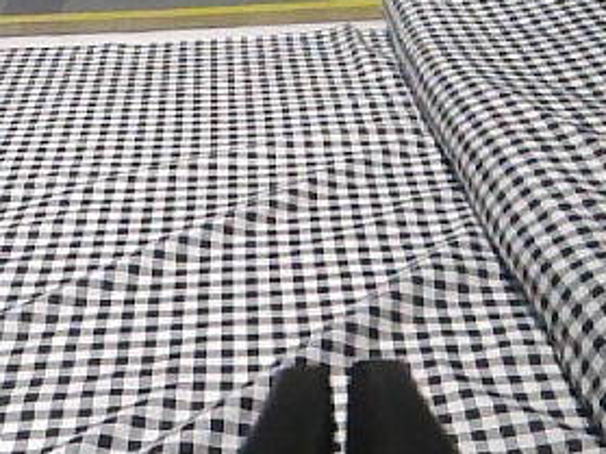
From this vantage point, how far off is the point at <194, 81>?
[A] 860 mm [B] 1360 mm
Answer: B
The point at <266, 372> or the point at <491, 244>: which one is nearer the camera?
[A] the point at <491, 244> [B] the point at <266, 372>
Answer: B
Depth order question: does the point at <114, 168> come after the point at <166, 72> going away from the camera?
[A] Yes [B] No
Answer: B
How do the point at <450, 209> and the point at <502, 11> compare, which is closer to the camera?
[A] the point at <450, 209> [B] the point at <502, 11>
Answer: A
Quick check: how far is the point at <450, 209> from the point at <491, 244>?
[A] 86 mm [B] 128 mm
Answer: A
